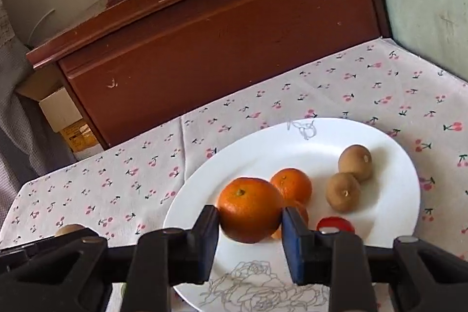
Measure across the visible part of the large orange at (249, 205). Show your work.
Real span ≈ 2.6 cm
Edge pixels: (249, 177), (249, 242)
Apparent span = 242 - 177 = 65 px
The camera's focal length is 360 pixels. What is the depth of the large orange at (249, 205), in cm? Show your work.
Depth = focal length * real span / apparent span = 360 * 2.6 / 65 = 14.4 cm
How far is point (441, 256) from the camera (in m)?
0.075
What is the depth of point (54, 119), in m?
0.617
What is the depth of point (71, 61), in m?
0.447
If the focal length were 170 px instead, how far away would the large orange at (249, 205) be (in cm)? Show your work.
Depth = focal length * real span / apparent span = 170 * 2.6 / 65 = 6.8 cm
